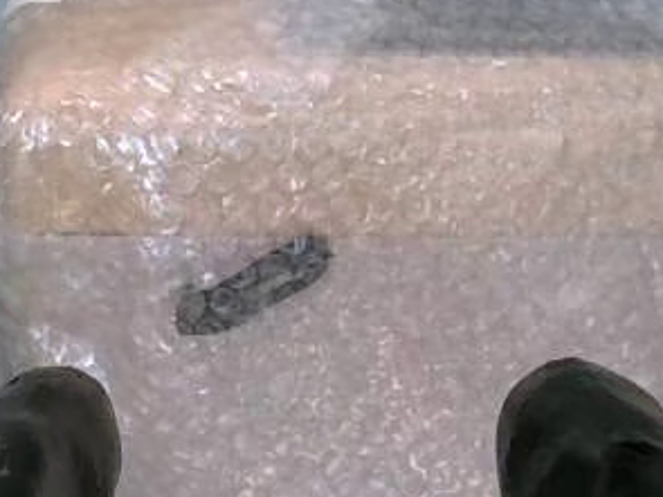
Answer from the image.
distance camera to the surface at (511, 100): 30 centimetres
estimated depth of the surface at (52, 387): 9 centimetres
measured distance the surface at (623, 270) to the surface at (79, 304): 18 centimetres
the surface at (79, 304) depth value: 31 centimetres
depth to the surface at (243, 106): 29 centimetres
